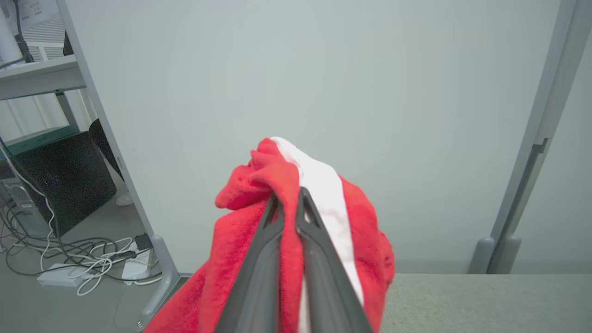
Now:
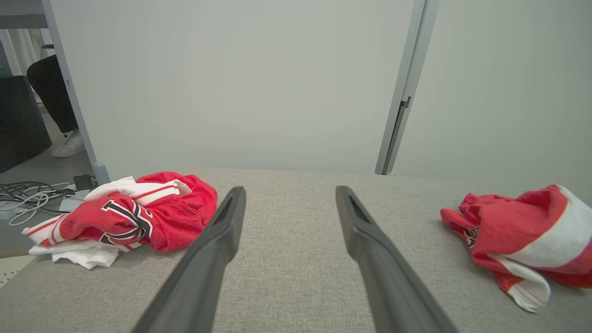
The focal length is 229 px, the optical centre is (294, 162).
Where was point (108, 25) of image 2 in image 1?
[151, 92]
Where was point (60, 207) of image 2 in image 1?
[123, 273]
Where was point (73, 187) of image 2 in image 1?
[135, 247]
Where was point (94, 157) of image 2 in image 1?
[150, 229]
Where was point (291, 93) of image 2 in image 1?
[375, 148]
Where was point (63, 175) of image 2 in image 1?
[125, 228]
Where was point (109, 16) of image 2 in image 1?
[151, 82]
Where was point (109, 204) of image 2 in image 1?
out of view
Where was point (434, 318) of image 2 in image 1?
on the gripper
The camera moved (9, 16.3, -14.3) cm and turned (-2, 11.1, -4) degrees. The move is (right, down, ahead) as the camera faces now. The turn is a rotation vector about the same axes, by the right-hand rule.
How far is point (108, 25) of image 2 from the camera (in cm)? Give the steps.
Match in image 1: (151, 92)
Lens distortion: too large to triangulate
Estimated depth ≈ 56.8 cm
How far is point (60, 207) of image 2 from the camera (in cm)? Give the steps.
Match in image 1: (123, 273)
Lens distortion: too large to triangulate
Estimated depth ≈ 86.3 cm
